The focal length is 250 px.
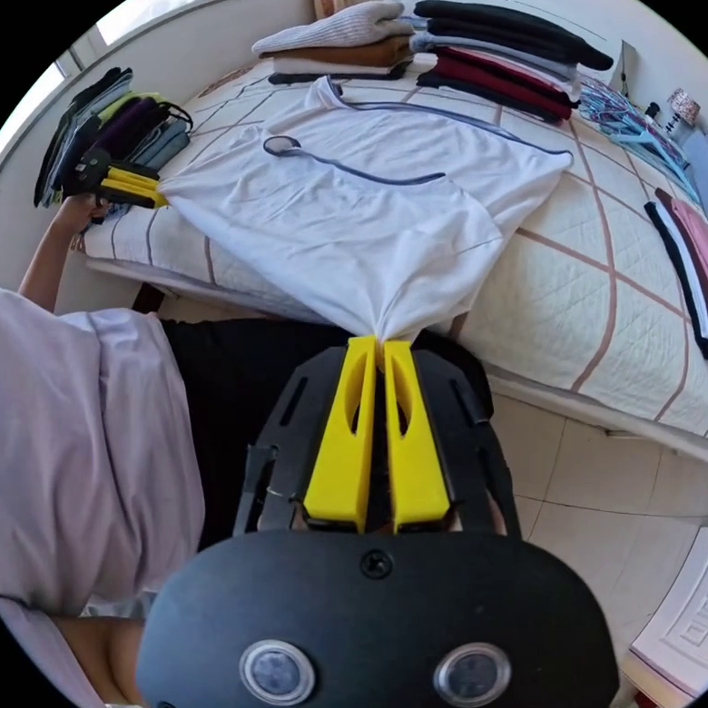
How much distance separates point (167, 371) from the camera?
239 millimetres

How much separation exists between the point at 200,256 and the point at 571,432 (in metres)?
1.030

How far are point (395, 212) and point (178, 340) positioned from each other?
28.0cm

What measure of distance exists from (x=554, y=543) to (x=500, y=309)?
861 millimetres

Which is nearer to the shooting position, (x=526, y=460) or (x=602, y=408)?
(x=602, y=408)

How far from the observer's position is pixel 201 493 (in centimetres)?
22.1

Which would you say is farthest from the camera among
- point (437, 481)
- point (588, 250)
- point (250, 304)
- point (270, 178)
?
point (250, 304)

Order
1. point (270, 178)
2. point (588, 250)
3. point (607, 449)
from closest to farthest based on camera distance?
point (588, 250) < point (270, 178) < point (607, 449)

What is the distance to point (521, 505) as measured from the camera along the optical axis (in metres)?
0.573

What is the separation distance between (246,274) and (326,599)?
1.121 feet

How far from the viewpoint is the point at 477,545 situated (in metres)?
0.041

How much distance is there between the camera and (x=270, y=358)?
0.261 meters

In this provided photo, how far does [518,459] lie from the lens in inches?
24.13

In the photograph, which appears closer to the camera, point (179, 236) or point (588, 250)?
point (588, 250)

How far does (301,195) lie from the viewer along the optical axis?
0.259 meters

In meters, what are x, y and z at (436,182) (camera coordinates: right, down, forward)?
(0.082, -0.184, 0.231)

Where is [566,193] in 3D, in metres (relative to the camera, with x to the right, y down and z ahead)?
(0.271, -0.223, 0.226)

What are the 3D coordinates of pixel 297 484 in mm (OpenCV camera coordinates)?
(-16, 35, 64)

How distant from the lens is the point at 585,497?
0.530 m

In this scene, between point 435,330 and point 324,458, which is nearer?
point 324,458

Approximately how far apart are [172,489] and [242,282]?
0.847 ft

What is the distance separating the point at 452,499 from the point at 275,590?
48mm

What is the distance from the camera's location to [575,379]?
223 mm
